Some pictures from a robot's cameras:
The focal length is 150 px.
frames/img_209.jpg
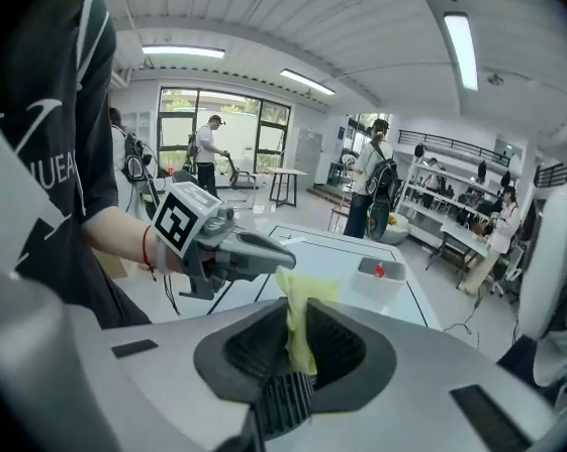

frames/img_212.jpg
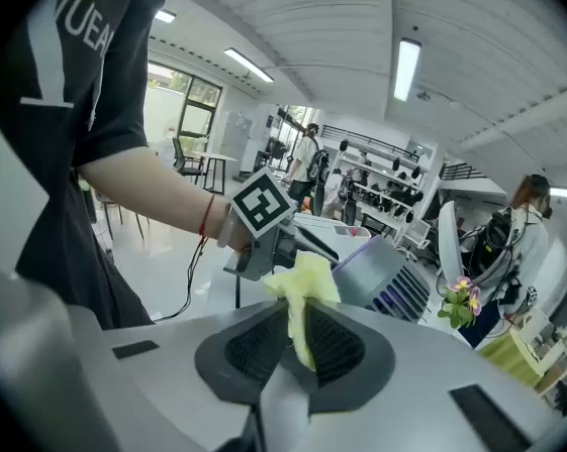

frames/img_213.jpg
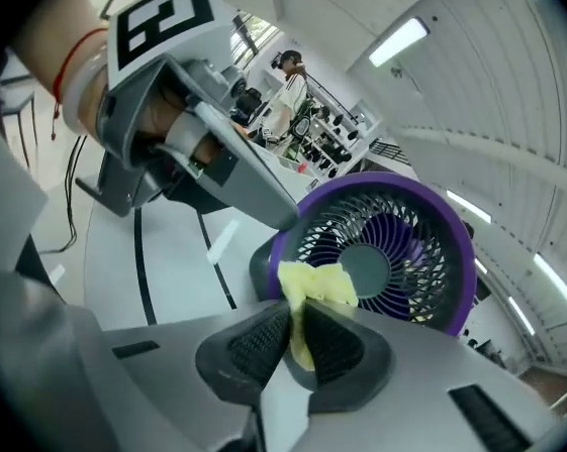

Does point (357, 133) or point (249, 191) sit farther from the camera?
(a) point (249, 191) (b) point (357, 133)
(b)

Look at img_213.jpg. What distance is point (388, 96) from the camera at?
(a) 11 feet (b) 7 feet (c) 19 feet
(b)

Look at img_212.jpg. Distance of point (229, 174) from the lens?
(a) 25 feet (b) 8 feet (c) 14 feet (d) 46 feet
(c)

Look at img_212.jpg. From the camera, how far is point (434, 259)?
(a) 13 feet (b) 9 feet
(b)

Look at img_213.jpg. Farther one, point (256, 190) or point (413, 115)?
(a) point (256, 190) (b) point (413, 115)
(b)

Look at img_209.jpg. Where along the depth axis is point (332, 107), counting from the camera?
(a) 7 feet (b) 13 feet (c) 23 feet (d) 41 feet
(b)

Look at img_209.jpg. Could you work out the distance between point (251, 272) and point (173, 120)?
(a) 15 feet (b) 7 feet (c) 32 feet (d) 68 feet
(a)

